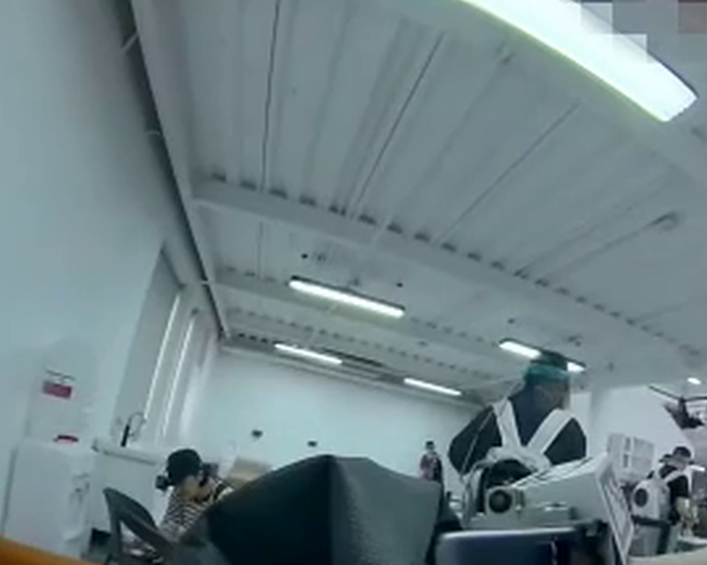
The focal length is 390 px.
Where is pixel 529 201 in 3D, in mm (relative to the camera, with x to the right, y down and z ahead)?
(1070, -533, 2401)

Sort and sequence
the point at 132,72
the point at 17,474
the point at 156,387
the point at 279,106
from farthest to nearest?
the point at 156,387, the point at 279,106, the point at 132,72, the point at 17,474

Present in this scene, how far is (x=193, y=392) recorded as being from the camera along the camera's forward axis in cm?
425.7

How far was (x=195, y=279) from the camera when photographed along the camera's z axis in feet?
13.403

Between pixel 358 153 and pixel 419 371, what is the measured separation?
2965mm

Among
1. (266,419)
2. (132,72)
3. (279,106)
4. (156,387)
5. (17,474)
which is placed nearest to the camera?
(17,474)

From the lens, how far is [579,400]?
14.644 feet

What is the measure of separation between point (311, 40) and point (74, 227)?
1.322 meters

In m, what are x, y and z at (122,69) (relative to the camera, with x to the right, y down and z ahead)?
(-1.048, -1.048, 1.698)

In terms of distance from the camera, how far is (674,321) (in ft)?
10.210

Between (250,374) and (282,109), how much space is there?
3240mm

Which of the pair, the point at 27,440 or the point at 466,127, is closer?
the point at 27,440

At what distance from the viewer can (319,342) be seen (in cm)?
458.2

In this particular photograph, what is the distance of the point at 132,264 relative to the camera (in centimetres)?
236.2

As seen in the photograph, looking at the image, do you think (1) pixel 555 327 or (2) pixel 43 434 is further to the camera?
(1) pixel 555 327

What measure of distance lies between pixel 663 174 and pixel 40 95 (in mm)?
2753

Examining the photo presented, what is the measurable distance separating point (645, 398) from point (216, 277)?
19.014 ft

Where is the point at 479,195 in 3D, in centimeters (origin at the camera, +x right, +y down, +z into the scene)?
(77.5, -55.7, 247.9)

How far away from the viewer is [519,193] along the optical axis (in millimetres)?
2366

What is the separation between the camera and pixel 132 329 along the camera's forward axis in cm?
252.6

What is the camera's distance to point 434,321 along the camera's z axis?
15.018 ft

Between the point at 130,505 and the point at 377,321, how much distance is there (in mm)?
3160

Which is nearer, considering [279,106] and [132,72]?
[132,72]
